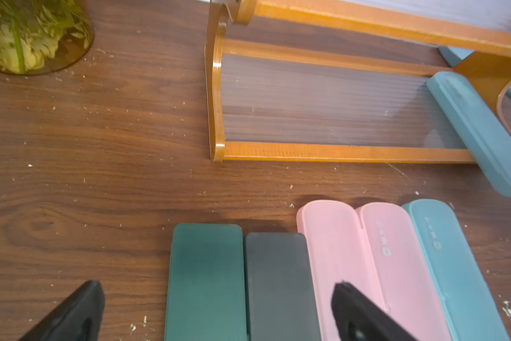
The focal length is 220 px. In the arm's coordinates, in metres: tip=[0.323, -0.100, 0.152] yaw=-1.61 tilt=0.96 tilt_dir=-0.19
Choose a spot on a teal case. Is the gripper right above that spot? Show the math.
Teal case: pixel (205, 314)
Spot straight below the gripper: (196, 284)
Offset right in the image ≈ 0.010 m
Offset up in the image ≈ -0.022 m
Image right, in the arm's axes = (cos(yaw), sin(yaw)) = (cos(-1.61), sin(-1.61)) = (-0.039, -0.999)
Image up, in the arm's axes = (-sin(yaw), cos(yaw)) = (0.999, -0.039)
Move = offset right × image right + offset up × image up = 0.010 × (-0.039, -0.999) + (-0.022) × (0.999, -0.039) = (-0.022, -0.009) m
Target = tip + move = (0.323, -0.100) + (-0.022, -0.009) = (0.301, -0.109) m
Distance to move = √((-0.022)² + (-0.009)²) = 0.024 m
Lined up (within 0.02 m)? 0.024 ≥ 0.02, so no
